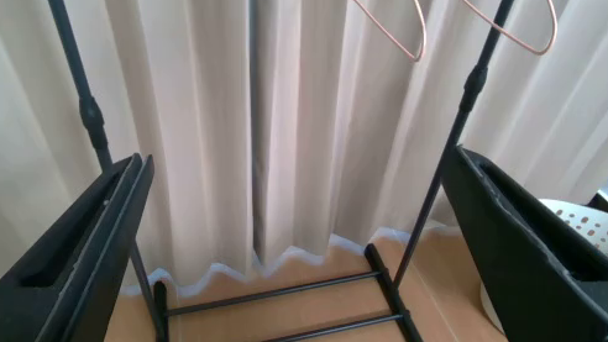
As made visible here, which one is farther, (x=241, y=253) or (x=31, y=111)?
(x=241, y=253)

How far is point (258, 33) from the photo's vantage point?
2.776 ft

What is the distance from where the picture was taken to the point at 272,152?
105.4 cm

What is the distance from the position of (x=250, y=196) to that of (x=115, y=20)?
22.28 inches

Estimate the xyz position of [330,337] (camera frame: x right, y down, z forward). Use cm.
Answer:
(8.1, 52.2, 126.3)

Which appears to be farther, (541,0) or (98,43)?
(541,0)

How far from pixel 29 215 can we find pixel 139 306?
0.467 m

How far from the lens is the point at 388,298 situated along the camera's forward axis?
136.8cm

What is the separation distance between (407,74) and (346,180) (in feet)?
1.355

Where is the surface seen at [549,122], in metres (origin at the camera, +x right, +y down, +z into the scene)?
(0.773, -0.152, 1.353)

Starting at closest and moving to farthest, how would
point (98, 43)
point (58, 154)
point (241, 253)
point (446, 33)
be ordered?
point (98, 43)
point (58, 154)
point (446, 33)
point (241, 253)

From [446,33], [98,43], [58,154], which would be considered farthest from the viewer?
[446,33]

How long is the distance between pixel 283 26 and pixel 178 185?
49.3 centimetres

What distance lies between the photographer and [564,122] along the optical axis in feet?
4.507

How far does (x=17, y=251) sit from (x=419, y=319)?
1256 mm

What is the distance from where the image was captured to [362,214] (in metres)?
1.406

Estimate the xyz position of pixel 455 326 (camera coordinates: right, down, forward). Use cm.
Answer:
(48.3, 50.0, 132.8)

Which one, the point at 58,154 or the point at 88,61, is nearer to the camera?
the point at 88,61

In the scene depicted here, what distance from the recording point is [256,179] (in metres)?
1.116

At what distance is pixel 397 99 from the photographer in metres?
1.090

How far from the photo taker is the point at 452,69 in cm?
111.8

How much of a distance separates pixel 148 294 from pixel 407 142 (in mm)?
870

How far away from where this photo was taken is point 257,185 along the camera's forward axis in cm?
112.9
